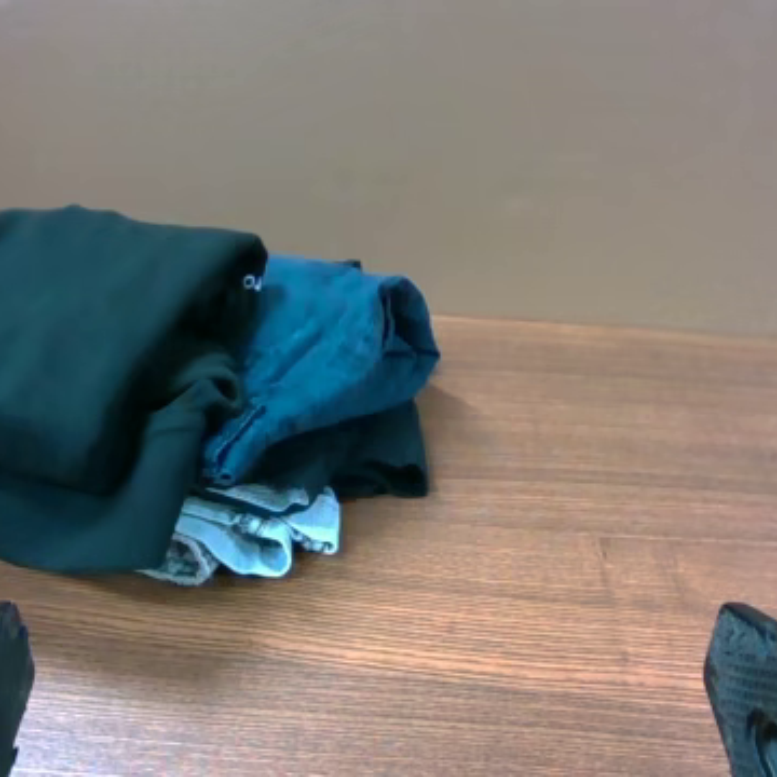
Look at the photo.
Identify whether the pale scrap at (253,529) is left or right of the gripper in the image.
Left.
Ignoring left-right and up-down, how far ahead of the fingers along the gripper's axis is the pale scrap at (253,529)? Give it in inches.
7.7 in.
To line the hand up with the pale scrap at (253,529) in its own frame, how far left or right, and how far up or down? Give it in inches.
Left by 2.2 in; down by 5.2 in.
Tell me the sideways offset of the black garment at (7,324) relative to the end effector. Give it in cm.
Left by 16.7 cm.
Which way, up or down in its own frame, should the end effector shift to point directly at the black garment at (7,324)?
Down.
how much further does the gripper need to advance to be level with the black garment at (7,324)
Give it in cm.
22.8 cm.
